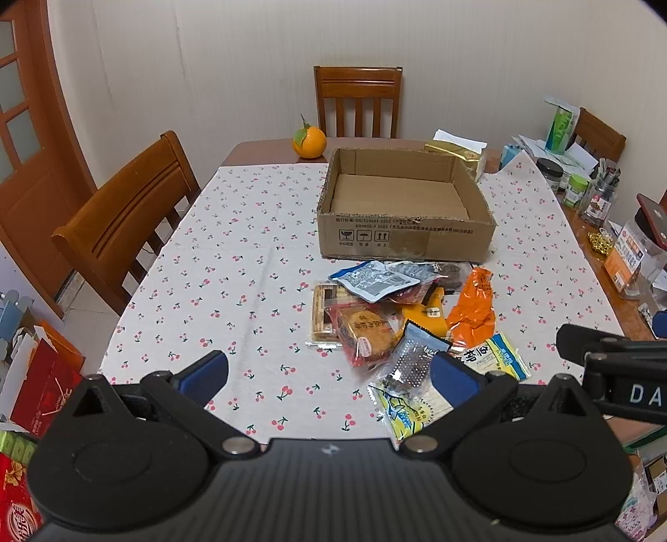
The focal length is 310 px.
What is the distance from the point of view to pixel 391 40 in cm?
103.4

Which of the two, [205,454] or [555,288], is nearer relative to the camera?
[205,454]

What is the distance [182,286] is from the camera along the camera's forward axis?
16.83 inches

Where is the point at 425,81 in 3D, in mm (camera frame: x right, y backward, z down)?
(434, -1158, -905)

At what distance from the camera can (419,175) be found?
1.941 feet

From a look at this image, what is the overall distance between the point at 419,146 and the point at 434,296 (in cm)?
54.4

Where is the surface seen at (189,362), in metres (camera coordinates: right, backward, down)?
(-0.171, -0.340, 0.100)

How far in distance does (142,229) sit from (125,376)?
335 mm

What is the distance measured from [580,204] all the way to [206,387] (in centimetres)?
78.7

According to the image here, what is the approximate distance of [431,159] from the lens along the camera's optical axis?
565 mm

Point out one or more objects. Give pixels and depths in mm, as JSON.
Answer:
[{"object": "silver sachet", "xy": [411, 363], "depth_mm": 311}, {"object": "orange bag", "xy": [473, 311], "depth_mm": 353}, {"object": "yellow-green fish-strip packet", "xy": [498, 355], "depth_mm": 316}, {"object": "empty cardboard box", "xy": [402, 240], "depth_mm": 417}, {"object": "red-wrapped cake", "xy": [367, 334], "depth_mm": 320}, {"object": "blue-grey pouch", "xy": [373, 280], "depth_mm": 379}]

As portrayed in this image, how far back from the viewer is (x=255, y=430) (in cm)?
28.4

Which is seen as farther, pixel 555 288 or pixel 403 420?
pixel 555 288

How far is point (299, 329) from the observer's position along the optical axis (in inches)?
14.63

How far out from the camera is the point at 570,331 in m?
0.12

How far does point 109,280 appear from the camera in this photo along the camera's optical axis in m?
0.43

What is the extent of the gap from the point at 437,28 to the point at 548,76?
618 millimetres

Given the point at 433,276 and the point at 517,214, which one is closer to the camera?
the point at 433,276
